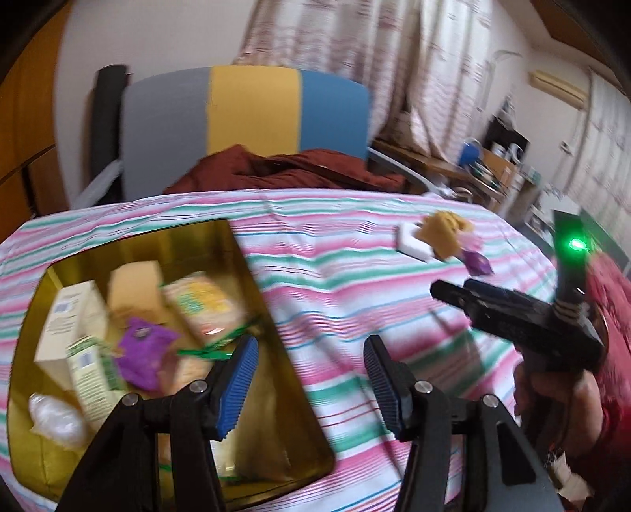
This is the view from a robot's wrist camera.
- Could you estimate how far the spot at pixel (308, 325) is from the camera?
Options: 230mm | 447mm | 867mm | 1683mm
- 230mm
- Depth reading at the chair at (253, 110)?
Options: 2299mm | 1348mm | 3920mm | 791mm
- 791mm
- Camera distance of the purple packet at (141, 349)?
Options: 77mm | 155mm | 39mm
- 155mm
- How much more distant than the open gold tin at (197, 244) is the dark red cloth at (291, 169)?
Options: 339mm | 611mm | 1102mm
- 339mm
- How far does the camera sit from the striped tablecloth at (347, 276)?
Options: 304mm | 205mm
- 304mm
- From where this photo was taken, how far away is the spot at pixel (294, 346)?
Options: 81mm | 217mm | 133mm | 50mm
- 217mm
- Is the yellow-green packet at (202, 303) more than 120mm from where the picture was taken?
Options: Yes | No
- Yes
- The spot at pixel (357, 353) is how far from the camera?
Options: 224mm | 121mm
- 224mm
